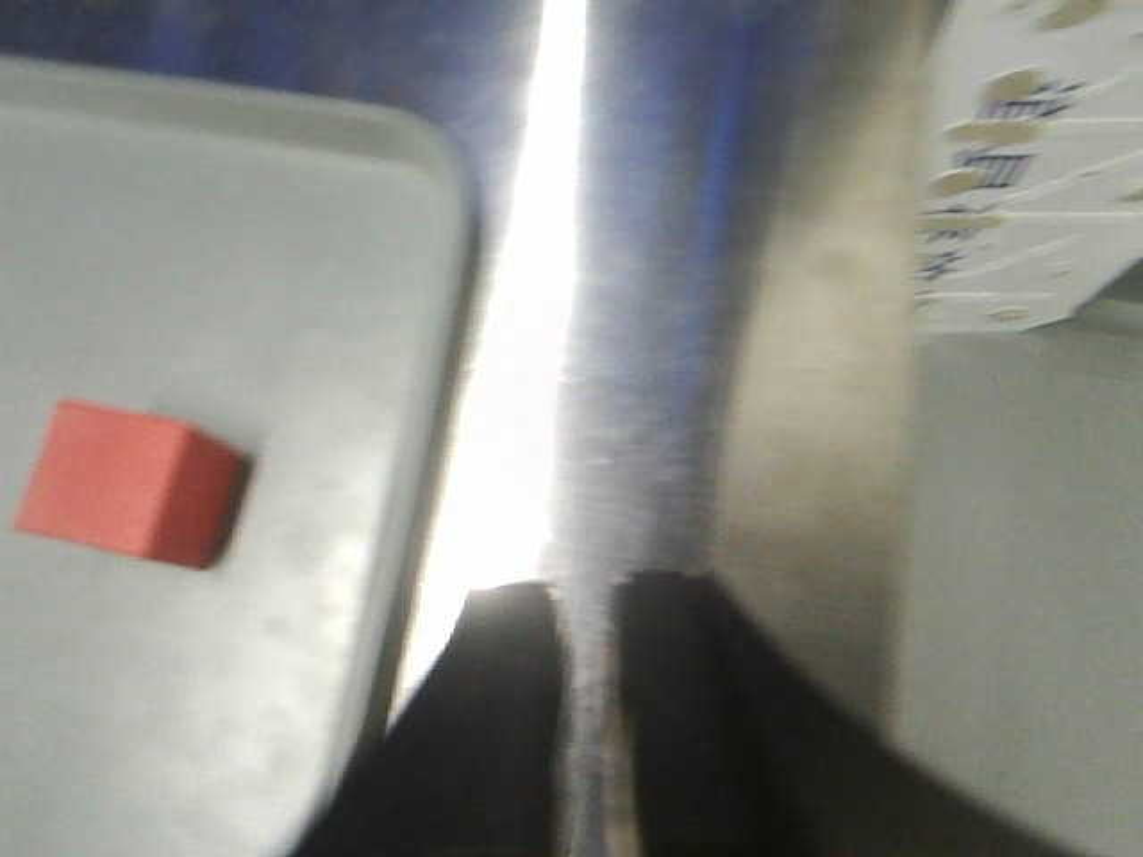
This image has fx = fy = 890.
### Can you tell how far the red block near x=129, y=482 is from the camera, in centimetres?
22.4

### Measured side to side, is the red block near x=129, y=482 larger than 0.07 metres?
Nope.

